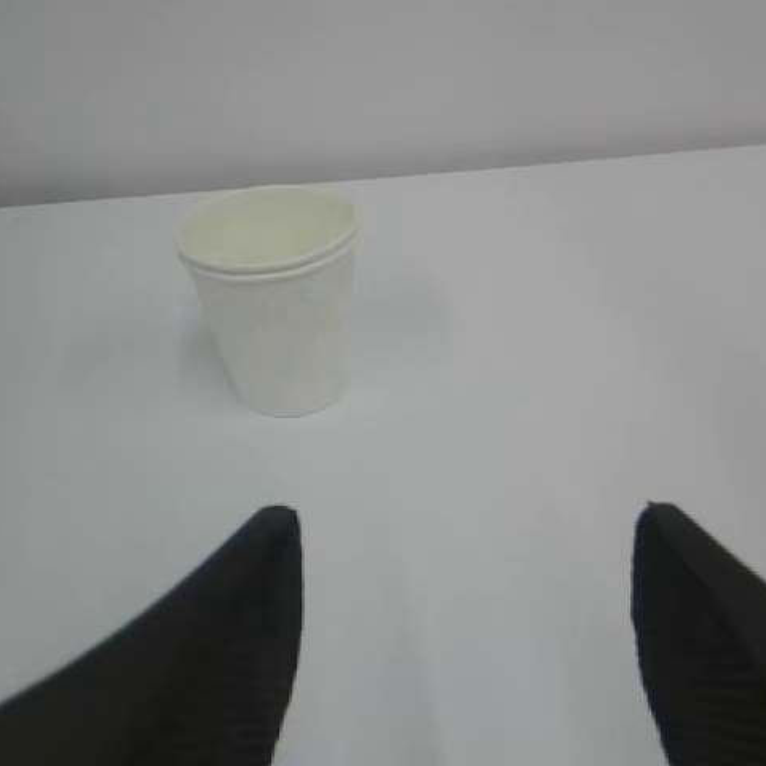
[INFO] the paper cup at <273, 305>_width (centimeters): 6.2
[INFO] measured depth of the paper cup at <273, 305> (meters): 0.310
